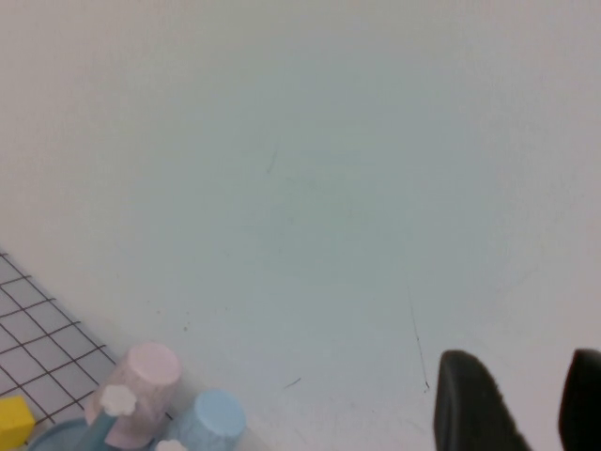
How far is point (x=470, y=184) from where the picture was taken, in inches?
16.8 inches
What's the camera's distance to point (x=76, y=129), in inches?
23.6 inches
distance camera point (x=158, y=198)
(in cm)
56.9 centimeters
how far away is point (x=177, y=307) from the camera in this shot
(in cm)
58.6 centimeters
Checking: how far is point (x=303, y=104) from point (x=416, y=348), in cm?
22.4 centimeters
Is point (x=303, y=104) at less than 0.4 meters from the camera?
no
